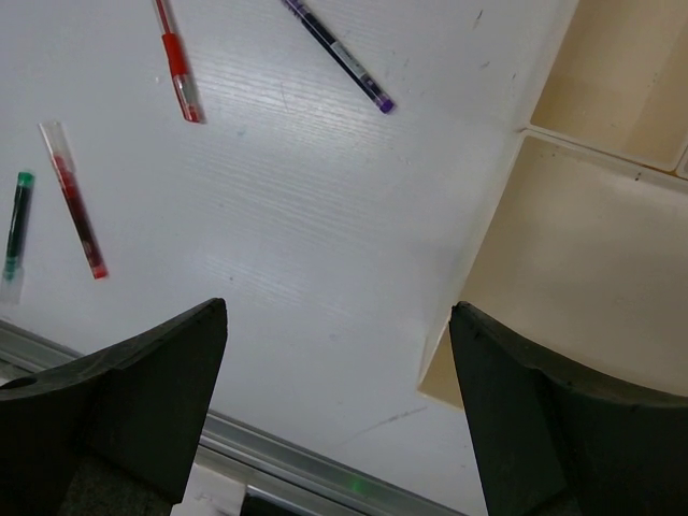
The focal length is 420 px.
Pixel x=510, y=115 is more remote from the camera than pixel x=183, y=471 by sixteen centimetres.
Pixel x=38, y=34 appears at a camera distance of thirty-four centimetres.
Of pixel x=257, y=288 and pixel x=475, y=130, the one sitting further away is pixel x=257, y=288.
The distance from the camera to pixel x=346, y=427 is thirty-seven centimetres.
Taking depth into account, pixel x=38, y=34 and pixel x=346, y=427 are forty-two centimetres apart.
